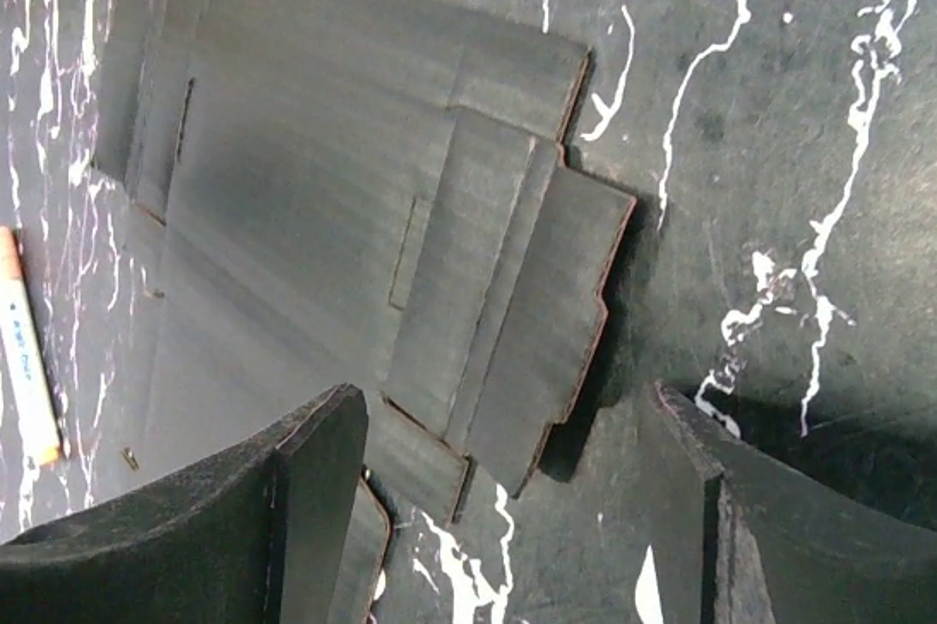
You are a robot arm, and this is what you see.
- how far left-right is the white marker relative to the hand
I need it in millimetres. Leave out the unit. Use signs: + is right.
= -242
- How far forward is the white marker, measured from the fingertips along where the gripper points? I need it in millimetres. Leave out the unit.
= 140
